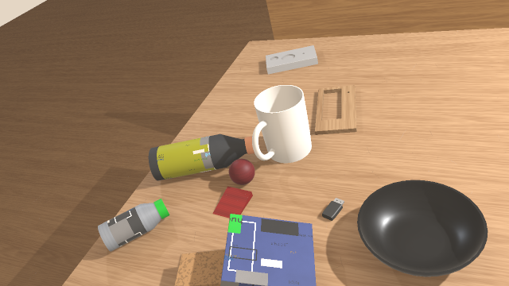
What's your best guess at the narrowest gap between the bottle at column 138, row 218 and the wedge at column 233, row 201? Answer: About 66 mm
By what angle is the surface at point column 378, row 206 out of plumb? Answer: About 39°
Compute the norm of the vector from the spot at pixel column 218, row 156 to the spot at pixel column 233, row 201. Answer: About 84 mm
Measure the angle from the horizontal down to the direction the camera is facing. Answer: About 37°
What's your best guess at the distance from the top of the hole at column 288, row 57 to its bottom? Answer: About 4 mm
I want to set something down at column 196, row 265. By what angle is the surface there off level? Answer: About 0°
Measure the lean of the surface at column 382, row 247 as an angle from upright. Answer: About 56°
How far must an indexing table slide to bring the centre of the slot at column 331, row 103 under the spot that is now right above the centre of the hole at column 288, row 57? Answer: About 222 mm
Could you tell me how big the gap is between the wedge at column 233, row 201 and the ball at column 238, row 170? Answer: About 7 mm
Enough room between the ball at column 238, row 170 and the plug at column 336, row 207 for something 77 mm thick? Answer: Yes
